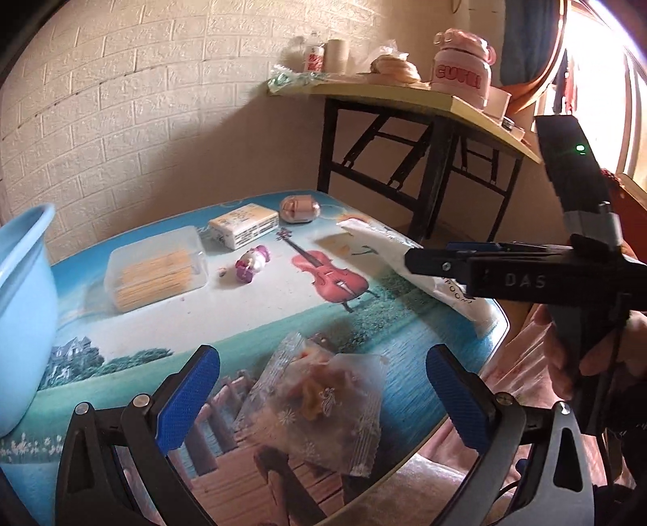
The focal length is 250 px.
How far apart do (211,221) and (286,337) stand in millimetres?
164

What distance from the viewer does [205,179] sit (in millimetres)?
650

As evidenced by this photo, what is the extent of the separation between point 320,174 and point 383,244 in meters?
0.618

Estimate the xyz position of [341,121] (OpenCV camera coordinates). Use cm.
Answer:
(6.5, -54.1, 76.2)

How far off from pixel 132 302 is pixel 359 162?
3.219ft

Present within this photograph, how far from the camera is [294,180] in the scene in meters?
0.834

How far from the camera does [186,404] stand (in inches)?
2.87

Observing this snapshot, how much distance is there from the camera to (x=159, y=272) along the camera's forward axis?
0.178 metres

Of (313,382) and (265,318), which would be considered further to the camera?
(265,318)

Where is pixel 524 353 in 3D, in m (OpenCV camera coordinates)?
(0.553, 0.217, 0.488)

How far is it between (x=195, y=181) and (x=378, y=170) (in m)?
0.775

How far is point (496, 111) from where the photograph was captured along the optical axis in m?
0.339

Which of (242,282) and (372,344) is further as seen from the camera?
(242,282)

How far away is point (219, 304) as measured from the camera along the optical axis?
0.573 ft

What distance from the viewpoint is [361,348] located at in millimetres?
154

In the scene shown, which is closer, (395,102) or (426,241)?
(395,102)

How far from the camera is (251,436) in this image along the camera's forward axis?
102 mm
